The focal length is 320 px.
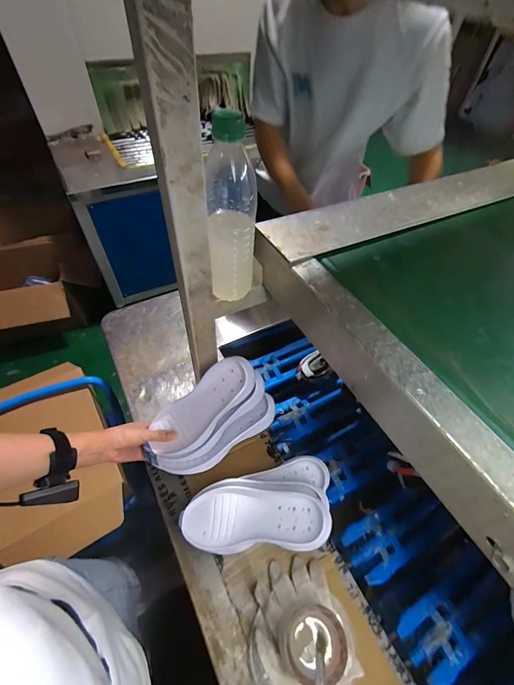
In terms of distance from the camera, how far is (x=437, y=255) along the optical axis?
1.401 ft

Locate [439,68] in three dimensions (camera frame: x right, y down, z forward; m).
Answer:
(0.401, -0.601, 0.693)

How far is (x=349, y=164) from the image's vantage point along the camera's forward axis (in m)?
0.91

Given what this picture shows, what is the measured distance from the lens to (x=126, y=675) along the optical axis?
0.34 metres

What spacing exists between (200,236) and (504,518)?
391mm

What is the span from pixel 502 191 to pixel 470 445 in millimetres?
513

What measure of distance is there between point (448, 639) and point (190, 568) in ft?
1.38

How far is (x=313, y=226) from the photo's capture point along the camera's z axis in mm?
440

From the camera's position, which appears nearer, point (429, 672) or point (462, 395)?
point (462, 395)

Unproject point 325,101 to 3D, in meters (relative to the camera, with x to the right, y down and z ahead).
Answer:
(0.174, -0.611, 0.801)

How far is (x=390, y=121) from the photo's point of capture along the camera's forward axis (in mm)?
794

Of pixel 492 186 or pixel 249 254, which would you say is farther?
pixel 492 186

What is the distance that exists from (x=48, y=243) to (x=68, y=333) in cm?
53.5

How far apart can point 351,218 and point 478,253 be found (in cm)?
17.8

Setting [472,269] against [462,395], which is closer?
[462,395]

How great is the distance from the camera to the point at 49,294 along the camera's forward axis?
1.56 metres

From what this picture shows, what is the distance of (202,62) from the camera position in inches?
54.15

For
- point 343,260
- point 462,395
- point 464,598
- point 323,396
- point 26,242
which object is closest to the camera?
point 462,395

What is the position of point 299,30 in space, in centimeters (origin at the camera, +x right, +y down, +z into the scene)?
(9.4, -68.3, 69.1)

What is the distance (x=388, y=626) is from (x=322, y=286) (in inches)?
28.28

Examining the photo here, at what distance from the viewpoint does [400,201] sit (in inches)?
19.55

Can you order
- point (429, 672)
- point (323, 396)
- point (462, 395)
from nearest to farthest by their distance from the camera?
point (462, 395)
point (429, 672)
point (323, 396)

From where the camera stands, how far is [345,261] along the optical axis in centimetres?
40.7
